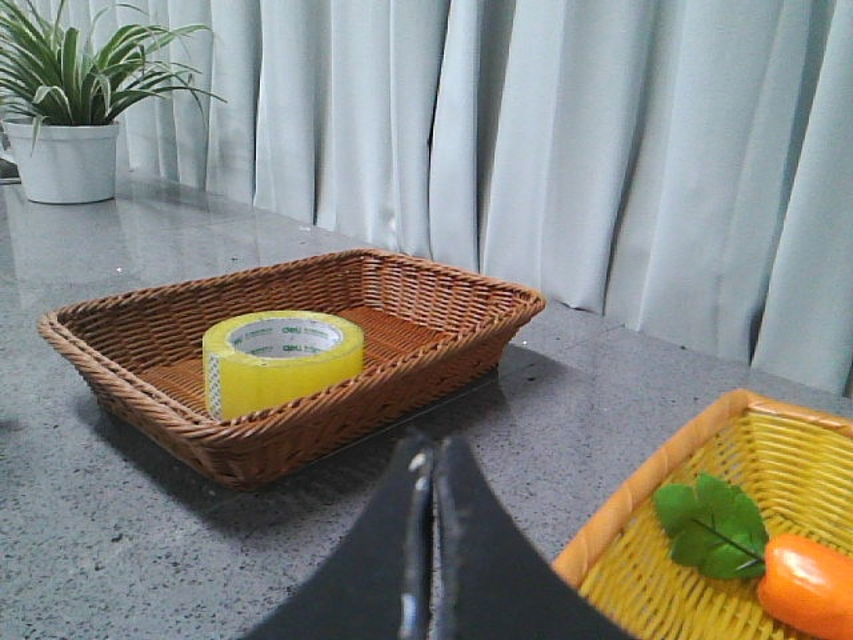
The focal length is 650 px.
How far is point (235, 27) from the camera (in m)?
1.09
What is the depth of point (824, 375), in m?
0.58
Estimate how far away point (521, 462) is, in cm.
44.2
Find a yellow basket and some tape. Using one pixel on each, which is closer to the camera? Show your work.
Yellow basket: at (787, 452), depth ≈ 39.0 cm
Tape: at (285, 347), depth ≈ 49.6 cm
Comparison: 39.0 < 49.6
Closer: yellow basket
